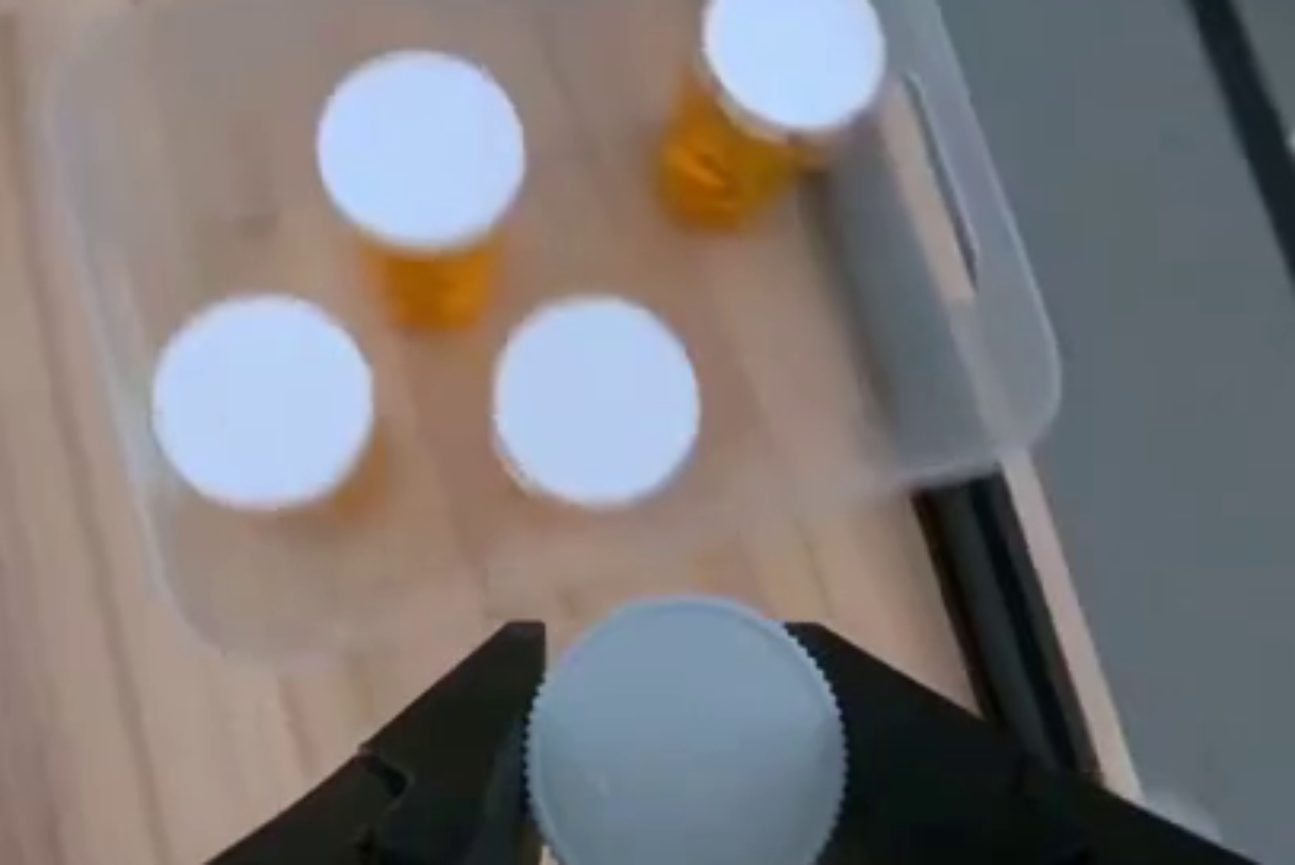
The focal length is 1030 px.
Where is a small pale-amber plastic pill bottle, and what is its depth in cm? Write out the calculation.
Pixel: (792, 52)
Opposite edges: (695, 73), (853, 122)
Span in the image = sqrt((853 - 695)^2 + (122 - 73)^2) = 165 px
Physical span ≈ 3.9 cm
Distance = focal length * physical span / span in the image = 1030 * 3.9 / 165 = 24.3 cm
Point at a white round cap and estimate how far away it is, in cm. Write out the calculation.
Pixel: (594, 384)
Opposite edges: (598, 298), (598, 505)
Span in the image = 505 - 298 = 207 px
Physical span ≈ 4.5 cm
Distance = focal length * physical span / span in the image = 1030 * 4.5 / 207 = 22.4 cm
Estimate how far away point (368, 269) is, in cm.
25.7
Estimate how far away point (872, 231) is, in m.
0.28
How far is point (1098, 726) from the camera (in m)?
0.28
